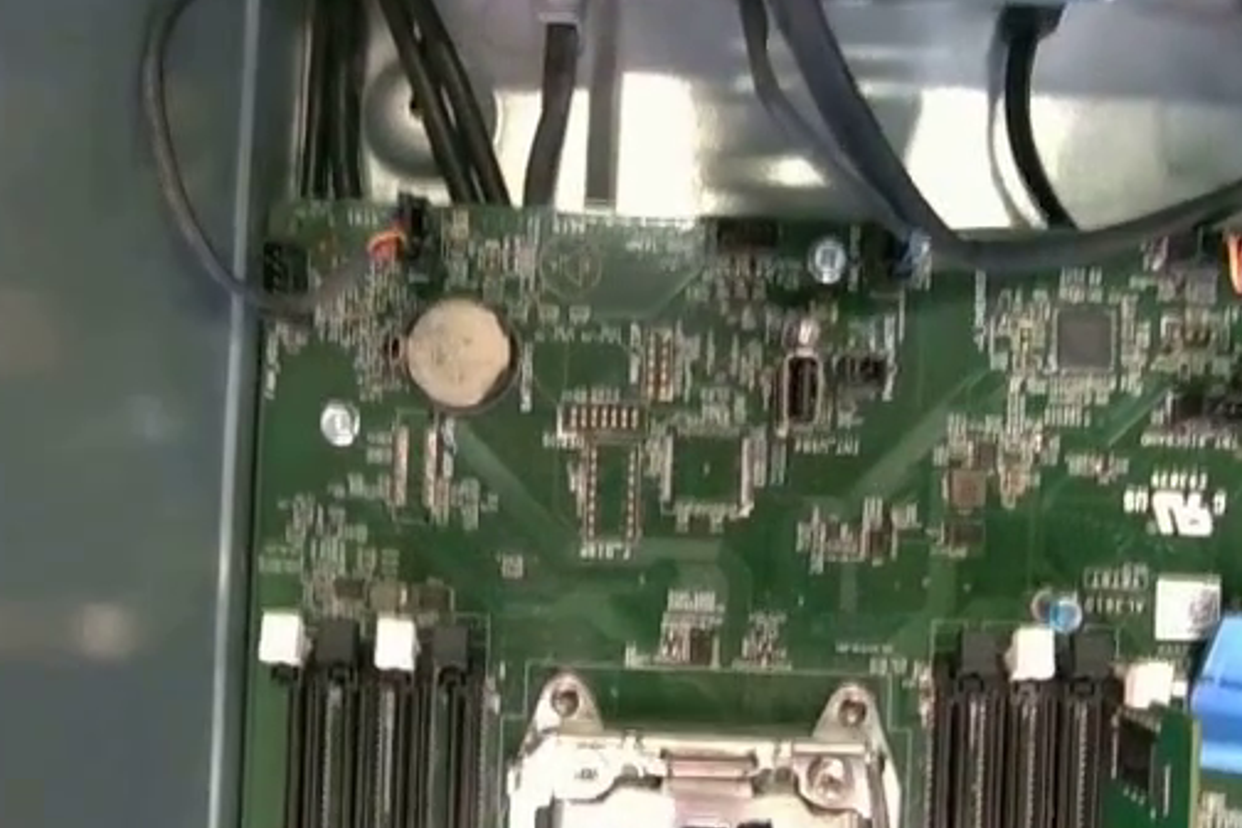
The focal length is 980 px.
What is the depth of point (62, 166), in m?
0.133
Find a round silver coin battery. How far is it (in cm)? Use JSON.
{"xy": [459, 353], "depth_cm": 18.6}
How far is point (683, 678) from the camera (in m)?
0.191
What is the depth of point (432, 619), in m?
0.191
